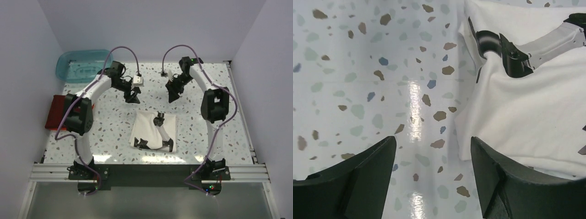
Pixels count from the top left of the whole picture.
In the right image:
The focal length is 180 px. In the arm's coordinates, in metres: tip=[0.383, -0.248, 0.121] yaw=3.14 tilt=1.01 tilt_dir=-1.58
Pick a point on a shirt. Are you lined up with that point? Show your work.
Shirt: at (531, 114)
Where the gripper would land, going straight down: (435, 140)
Offset right in the image ≈ 0.129 m
Offset up in the image ≈ 0.034 m
Image right, in the arm's axes = (cos(yaw), sin(yaw)) = (cos(3.14), sin(3.14)) = (-1.000, 0.002)
Image up, in the arm's axes = (-sin(yaw), cos(yaw)) = (-0.002, -1.000)
Move = offset right × image right + offset up × image up = 0.129 × (-1.000, 0.002) + 0.034 × (-0.002, -1.000) = (-0.129, -0.034) m
Goal = tip + move = (0.383, -0.248) + (-0.129, -0.034) = (0.254, -0.282) m
Length of the move = √((-0.129)² + (-0.034)²) = 0.133 m
Lined up (within 0.02 m)? 0.133 ≥ 0.02, so no
